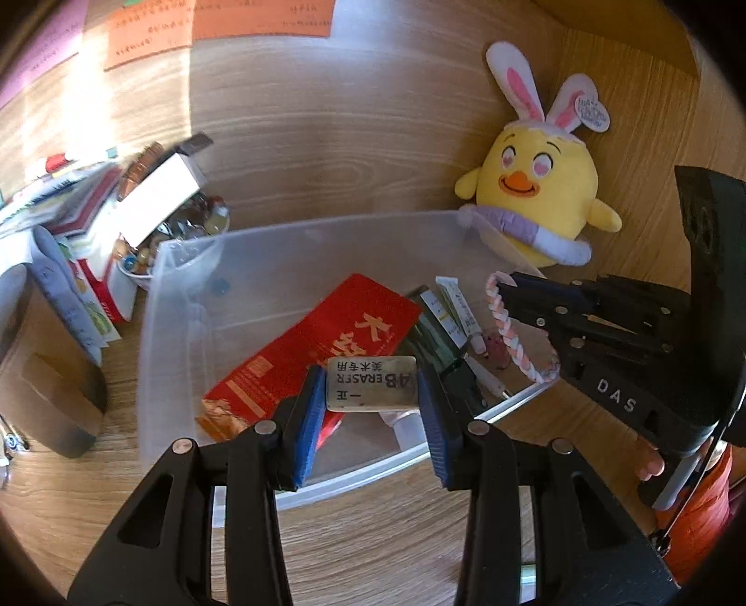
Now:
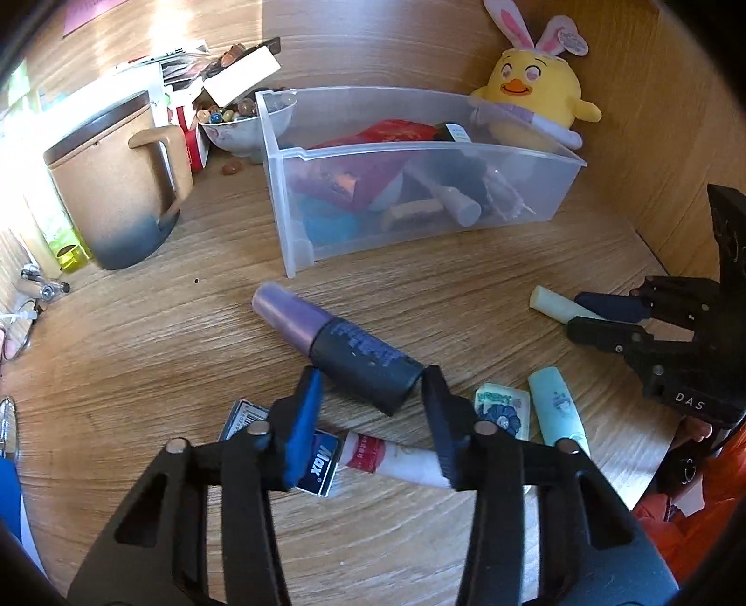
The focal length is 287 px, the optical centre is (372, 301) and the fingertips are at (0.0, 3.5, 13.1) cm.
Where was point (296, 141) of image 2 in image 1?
[219, 308]
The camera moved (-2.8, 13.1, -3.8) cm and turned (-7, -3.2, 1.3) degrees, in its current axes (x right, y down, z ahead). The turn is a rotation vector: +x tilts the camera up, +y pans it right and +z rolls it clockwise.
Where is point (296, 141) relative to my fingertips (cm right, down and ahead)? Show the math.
Match in image 1: (219, 308)
Lens distortion: too large to triangulate
Depth by eye ≈ 24.3 cm
Right of the camera ≈ -7.5 cm
Down from the camera ≈ -15.7 cm
From the fingertips = (right, down, depth) − fingertips = (-7.5, -15.7, 24.3) − (0.0, 3.5, 13.1) = (-7.5, -19.2, 11.2) cm
If I closed now, would that point be between the fingertips? no
